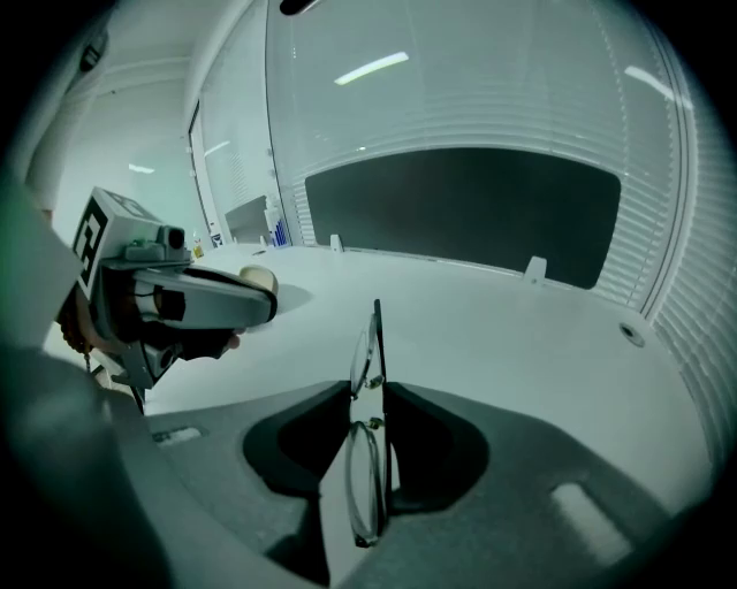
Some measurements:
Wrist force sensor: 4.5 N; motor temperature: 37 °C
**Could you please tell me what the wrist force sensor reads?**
4.5 N

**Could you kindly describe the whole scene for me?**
This is a wide, fisheye view across a white table in a bright room, with glass partitions, white blinds and a dark panel behind it. A gripper is in the foreground, and another hand-held device with a black-and-white marker is on the left, near a pale rounded object. A few small items, some of them blue, stand in the background.

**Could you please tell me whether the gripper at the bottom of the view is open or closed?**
The gripper is mostly closed, with its jaws brought together around an object.

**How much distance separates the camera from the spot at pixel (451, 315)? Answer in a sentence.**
The distance from the camera to the spot at pixel (451, 315) is 243 mm.

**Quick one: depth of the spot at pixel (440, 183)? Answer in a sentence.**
From where the picture was taken, the spot at pixel (440, 183) is about 311 mm away.

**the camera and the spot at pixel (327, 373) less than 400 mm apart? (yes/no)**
yes

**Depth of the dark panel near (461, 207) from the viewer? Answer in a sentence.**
Relative to the camera, the dark panel near (461, 207) sits at a depth of 313 mm.

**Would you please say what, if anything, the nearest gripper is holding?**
It appears to be holding a pair of eyeglasses.

